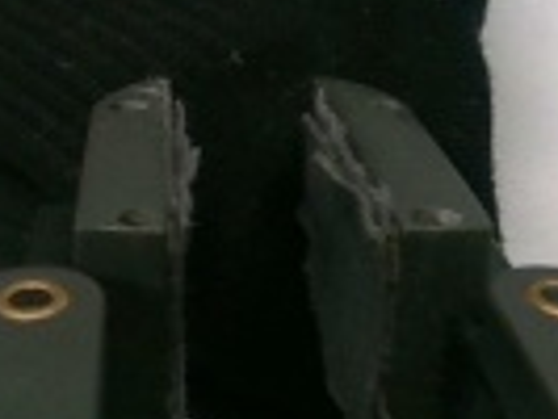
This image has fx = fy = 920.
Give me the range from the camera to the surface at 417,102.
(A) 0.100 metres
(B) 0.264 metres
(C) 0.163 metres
A
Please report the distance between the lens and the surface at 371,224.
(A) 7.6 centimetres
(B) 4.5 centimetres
A
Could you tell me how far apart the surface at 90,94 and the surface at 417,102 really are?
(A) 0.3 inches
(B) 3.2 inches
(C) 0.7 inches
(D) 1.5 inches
D
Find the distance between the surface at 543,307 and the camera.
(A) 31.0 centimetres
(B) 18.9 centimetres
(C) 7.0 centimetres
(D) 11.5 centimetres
C
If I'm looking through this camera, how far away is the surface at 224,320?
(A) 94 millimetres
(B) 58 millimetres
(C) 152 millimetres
A
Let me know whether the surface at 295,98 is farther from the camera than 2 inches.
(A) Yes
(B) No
A
